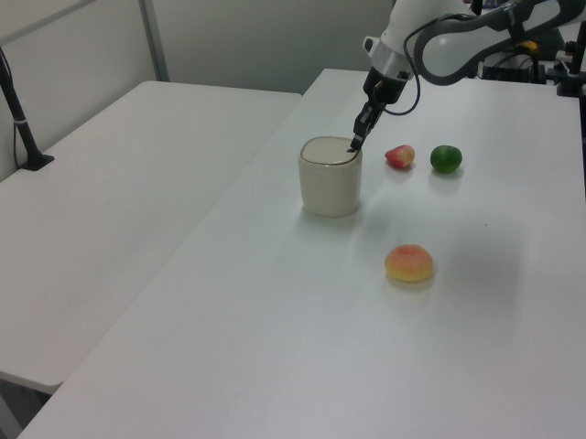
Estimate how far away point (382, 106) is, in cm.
112.4
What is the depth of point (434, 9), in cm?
95.7
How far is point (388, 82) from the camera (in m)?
1.049
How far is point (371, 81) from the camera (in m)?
1.067
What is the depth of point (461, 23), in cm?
88.7
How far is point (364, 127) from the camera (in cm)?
109.2
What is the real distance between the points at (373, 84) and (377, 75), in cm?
1.9
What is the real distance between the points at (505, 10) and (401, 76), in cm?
23.0
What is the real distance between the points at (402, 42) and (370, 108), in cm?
14.1
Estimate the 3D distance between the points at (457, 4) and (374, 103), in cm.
22.7
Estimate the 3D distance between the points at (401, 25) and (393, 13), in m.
0.032
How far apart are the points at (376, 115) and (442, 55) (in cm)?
23.7
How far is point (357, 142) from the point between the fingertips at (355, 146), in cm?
2.3
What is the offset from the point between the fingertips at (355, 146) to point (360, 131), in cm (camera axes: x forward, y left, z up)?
-5.6, -0.3, 2.4
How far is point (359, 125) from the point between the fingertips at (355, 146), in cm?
8.6
